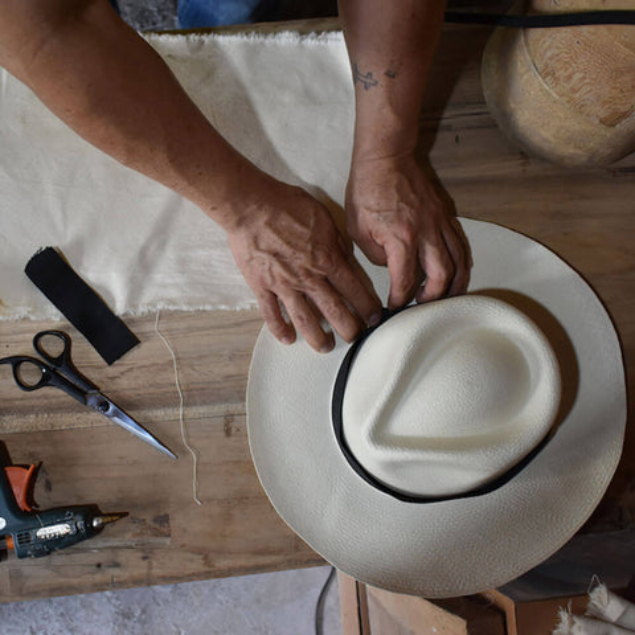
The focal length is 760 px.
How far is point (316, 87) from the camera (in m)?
0.886
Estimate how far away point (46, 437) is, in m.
0.852
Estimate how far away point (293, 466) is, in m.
0.795
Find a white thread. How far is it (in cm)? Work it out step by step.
Position in the image: (180, 412)
Edge pixels: (159, 310), (200, 504)
Span in the image = √((200 - 159)² + (504 - 310)²) = 198 px
True span ≈ 22.1 cm
Distance from the camera = focal length · true span / span in the image = 760 · 22.1 / 198 = 84.8 cm
